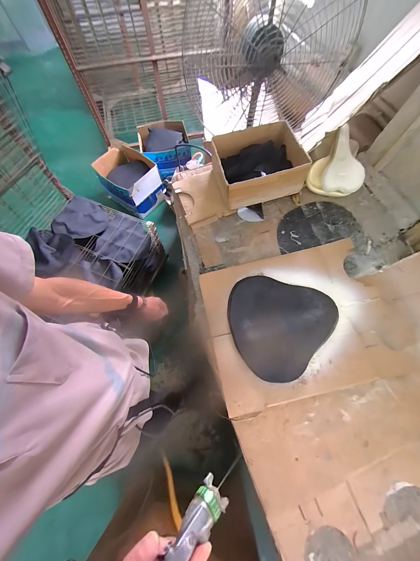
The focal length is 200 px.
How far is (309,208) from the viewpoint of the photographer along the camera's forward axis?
2.781 feet

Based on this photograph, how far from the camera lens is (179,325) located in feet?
4.779

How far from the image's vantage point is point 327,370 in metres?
0.630

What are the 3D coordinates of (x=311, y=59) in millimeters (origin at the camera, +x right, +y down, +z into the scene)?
(422, -921, 822)

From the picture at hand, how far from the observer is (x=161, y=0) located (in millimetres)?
1589

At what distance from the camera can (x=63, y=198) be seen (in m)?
1.419

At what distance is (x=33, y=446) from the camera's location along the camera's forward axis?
0.223m

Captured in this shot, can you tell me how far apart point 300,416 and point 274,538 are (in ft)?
0.983

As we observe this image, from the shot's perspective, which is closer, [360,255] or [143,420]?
[143,420]

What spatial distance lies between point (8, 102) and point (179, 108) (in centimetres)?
184.4

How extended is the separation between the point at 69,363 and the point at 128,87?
2672 mm

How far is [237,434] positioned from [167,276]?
3.662ft

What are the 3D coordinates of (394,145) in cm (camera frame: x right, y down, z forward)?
(71.3, -51.9, 76.2)

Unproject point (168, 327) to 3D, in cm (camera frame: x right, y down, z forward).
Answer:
(-30.4, 34.2, 145.1)

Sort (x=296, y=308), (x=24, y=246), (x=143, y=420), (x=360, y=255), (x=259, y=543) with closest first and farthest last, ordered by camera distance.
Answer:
(x=24, y=246), (x=143, y=420), (x=296, y=308), (x=360, y=255), (x=259, y=543)

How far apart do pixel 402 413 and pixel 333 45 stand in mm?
1363

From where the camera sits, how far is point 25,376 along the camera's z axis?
235 mm

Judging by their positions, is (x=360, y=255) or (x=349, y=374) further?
(x=360, y=255)

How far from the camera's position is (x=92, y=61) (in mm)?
1677

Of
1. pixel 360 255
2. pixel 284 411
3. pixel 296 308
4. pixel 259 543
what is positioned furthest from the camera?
pixel 259 543

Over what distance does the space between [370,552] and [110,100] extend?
3.324 metres

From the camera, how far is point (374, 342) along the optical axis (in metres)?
0.650

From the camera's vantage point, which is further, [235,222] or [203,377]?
[203,377]
